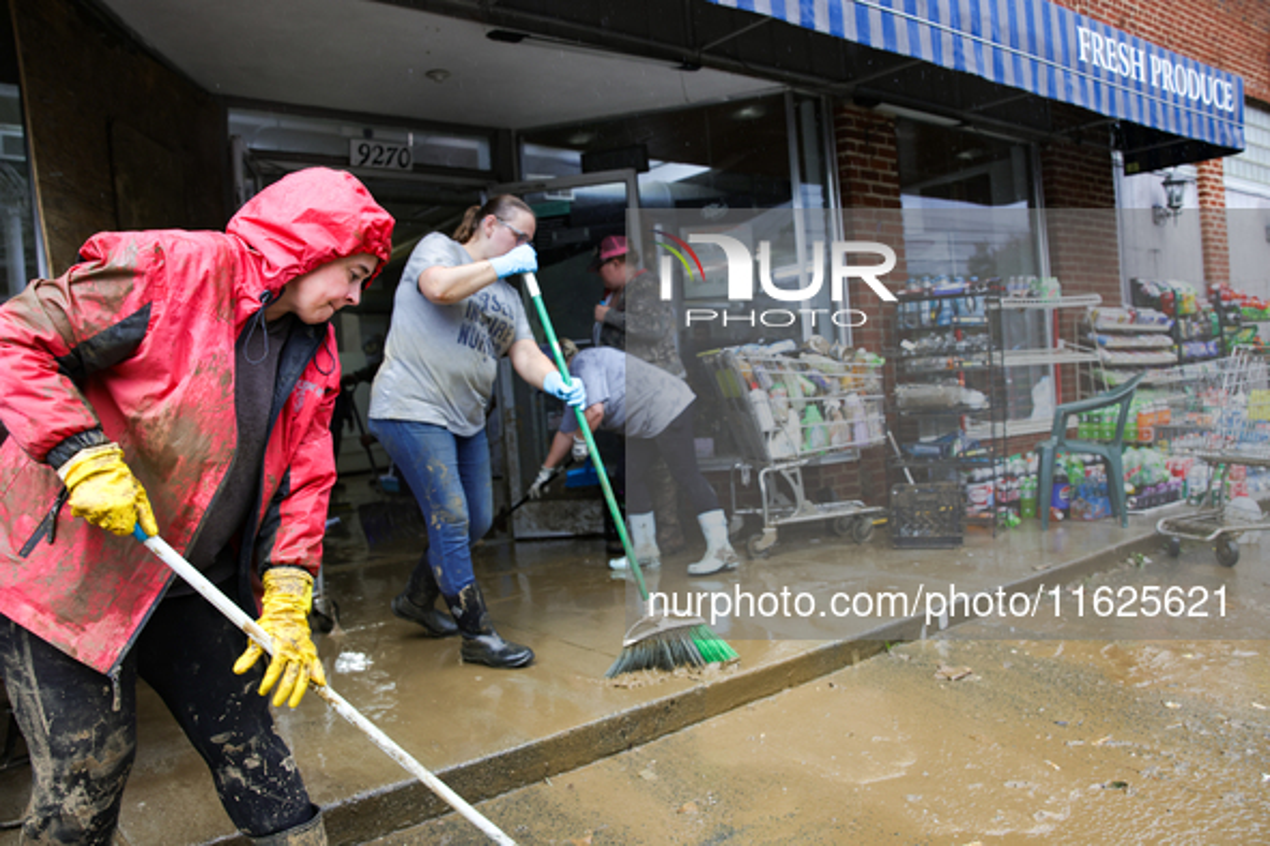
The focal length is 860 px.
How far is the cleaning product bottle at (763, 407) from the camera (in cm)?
518.0
